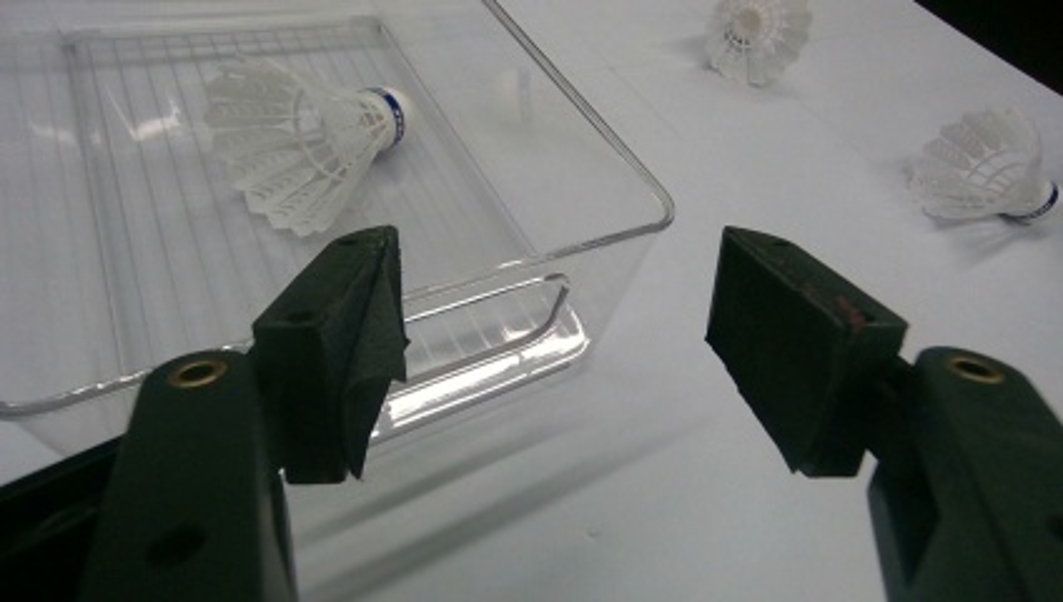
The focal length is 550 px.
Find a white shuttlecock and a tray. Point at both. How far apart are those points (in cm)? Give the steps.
White shuttlecock: pixel (979, 179), depth ~ 32.9 cm
Tray: pixel (146, 269), depth ~ 19.4 cm
Offset in the image plane ~ 41.6 cm
Depth offset = 32.9 - 19.4 = 13.5 cm
Straight-line distance = sqrt(offset in the image plane**2 + depth offset**2) = sqrt(41.6**2 + 13.5**2) = 43.7 cm
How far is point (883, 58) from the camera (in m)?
0.44
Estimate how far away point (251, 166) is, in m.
0.23
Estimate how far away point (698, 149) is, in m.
0.31
